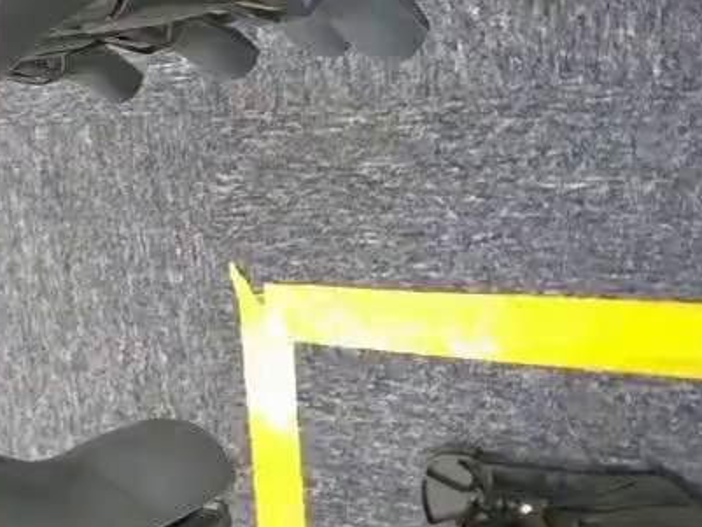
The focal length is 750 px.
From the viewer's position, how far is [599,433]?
0.664m

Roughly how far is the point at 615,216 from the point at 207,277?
0.405m

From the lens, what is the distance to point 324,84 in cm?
69.8

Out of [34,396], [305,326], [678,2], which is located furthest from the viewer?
[34,396]

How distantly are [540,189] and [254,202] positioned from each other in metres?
0.276

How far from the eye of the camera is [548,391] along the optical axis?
67.3 centimetres

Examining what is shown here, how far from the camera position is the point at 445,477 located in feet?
2.344

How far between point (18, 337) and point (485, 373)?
62.0 cm

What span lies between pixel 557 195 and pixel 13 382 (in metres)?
0.749

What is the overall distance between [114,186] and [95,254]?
3.65 inches

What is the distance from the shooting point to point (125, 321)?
0.868m

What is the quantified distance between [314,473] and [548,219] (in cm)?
35.9

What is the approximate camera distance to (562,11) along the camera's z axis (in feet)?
1.980

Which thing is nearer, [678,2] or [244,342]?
[678,2]

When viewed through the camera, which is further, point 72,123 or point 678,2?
point 72,123

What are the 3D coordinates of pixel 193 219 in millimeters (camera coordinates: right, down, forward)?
(-171, -47, 794)

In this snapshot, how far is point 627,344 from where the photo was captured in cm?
64.0

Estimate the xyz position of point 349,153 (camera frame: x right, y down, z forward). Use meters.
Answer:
(-0.004, -0.103, 0.702)

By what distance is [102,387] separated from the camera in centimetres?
90.7

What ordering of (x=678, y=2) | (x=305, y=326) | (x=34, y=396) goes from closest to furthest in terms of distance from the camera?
1. (x=678, y=2)
2. (x=305, y=326)
3. (x=34, y=396)

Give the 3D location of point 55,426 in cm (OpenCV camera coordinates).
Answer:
(-39.4, 21.8, 96.2)

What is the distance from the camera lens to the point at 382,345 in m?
0.731

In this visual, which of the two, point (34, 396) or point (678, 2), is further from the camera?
point (34, 396)
